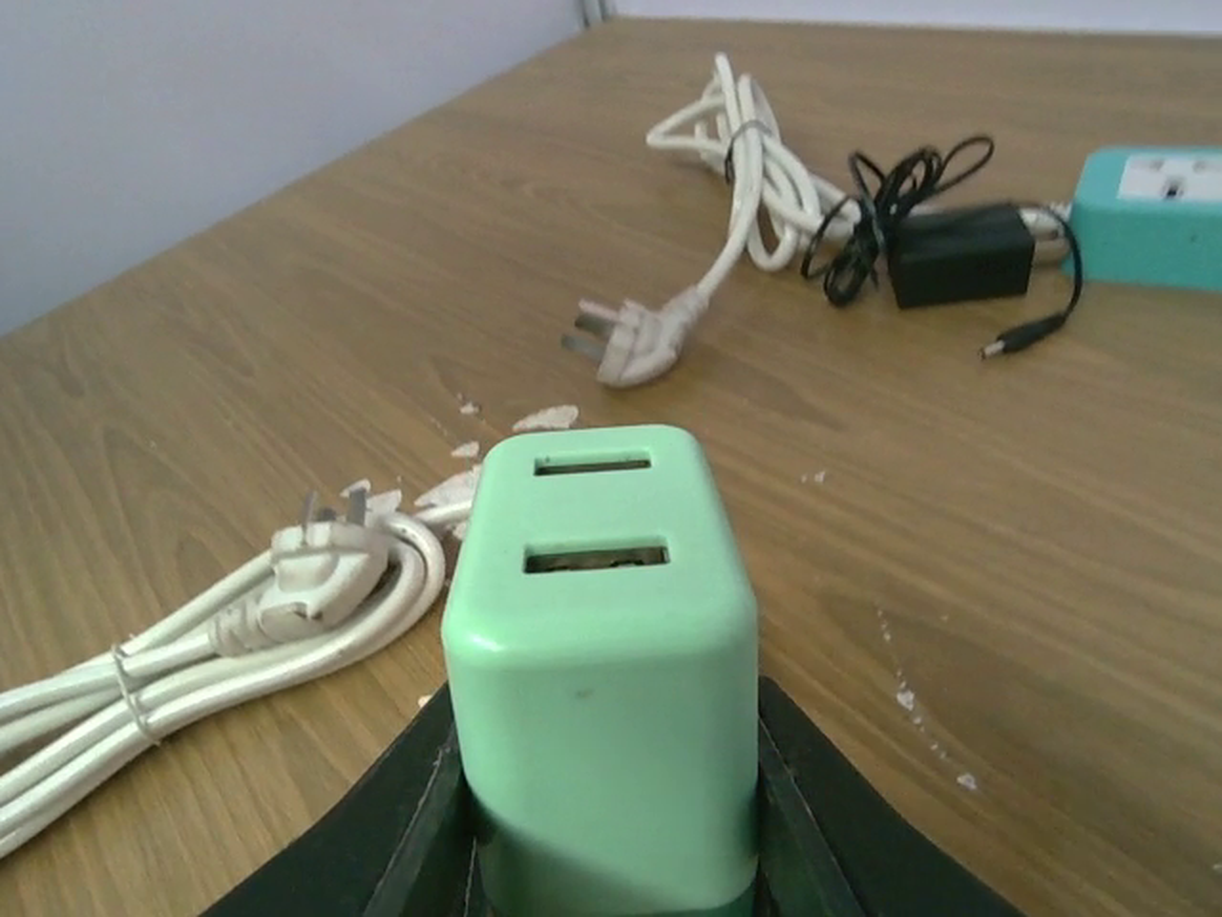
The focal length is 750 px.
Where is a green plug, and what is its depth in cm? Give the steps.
Location: (602, 640)
Edge pixels: (448, 674), (757, 669)
Apparent span = √((757 - 448)² + (674 - 669)²) = 309 px
Physical span ≈ 2.6 cm
Distance = focal length × physical span / apparent span = 750 × 2.6 / 309 = 6.3 cm
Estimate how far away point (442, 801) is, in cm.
6.2
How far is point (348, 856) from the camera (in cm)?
5.3
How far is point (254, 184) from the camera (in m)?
0.617
